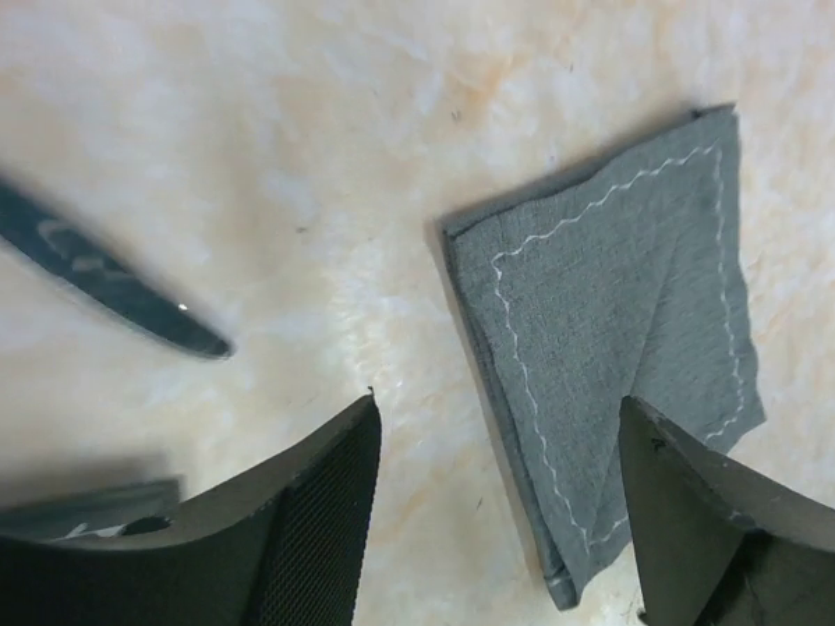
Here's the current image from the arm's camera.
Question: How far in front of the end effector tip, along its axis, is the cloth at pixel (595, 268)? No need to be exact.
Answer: ~186 mm

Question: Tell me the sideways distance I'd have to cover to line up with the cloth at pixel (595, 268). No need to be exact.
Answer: right: 57 mm

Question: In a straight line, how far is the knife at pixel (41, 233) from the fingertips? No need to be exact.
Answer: ~178 mm

